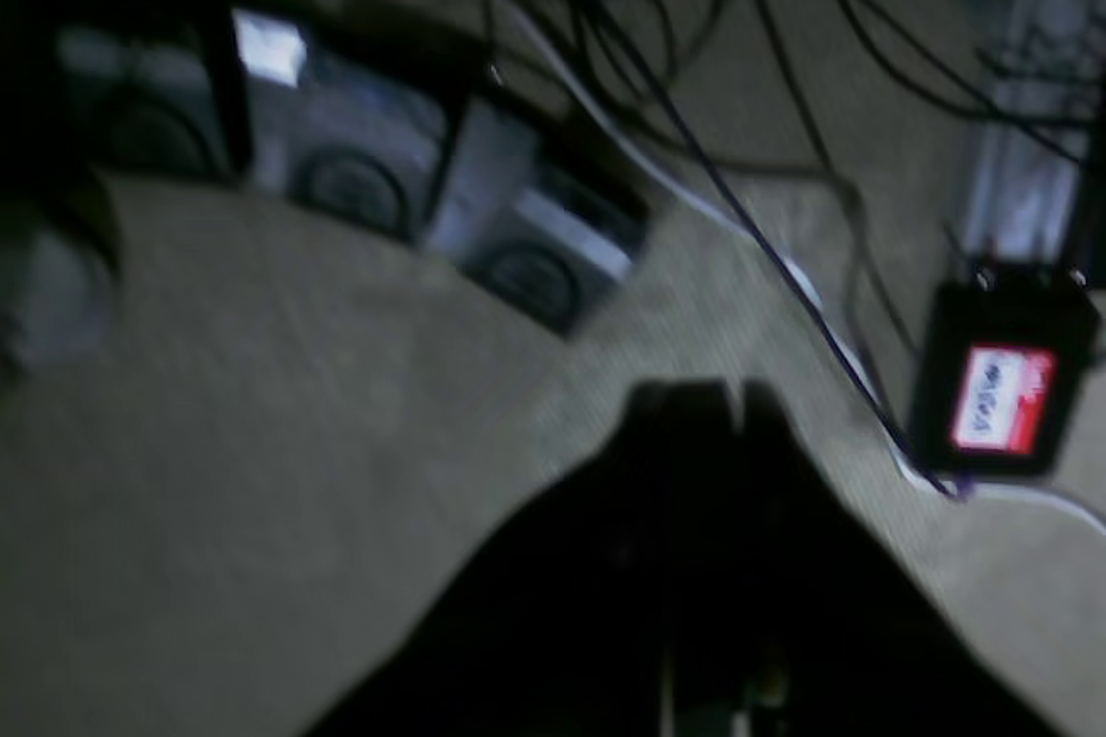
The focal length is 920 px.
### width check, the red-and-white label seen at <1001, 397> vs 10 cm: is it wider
No

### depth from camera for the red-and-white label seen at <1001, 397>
545 mm

